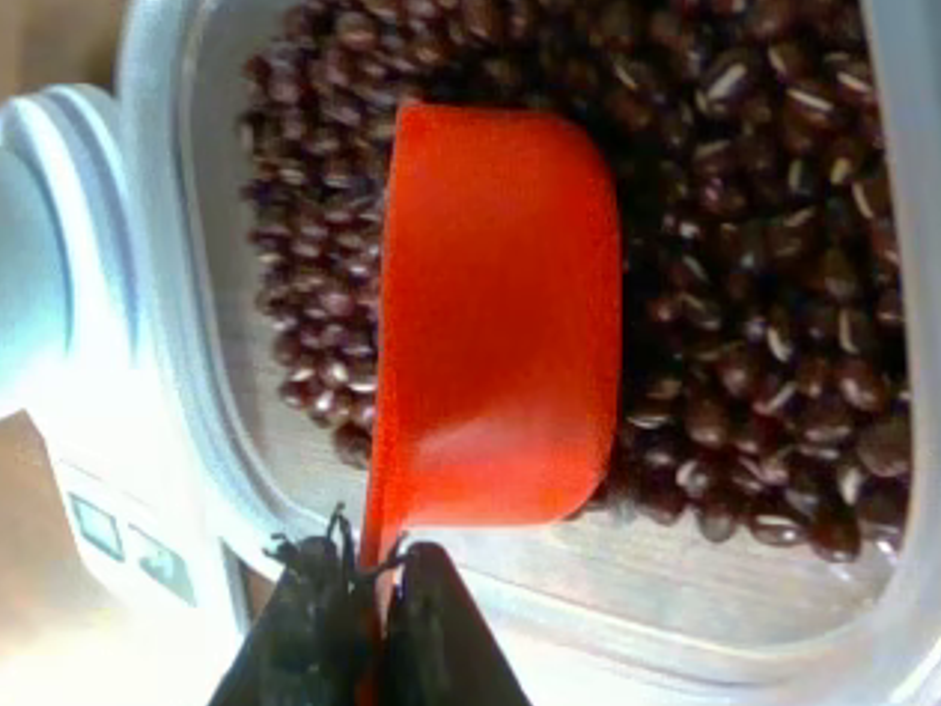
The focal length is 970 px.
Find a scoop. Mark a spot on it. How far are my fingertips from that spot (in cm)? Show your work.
Where the fingertips would meet: at (385, 591), depth ≈ 9.5 cm
Scoop: at (498, 367), depth ≈ 10.9 cm
Forward = object depth − fingertip depth = 10.9 − 9.5 = 1.4 cm
Right of the fingertips ≈ 1.3 cm
Down from the fingertips ≈ -2.0 cm
Distance = √(forward² + right² + down²) = √(1.4² + 1.3² + (-2.0)²) = 2.8 cm
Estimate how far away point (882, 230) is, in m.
0.108
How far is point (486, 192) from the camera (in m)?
0.116
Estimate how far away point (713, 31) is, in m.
0.123
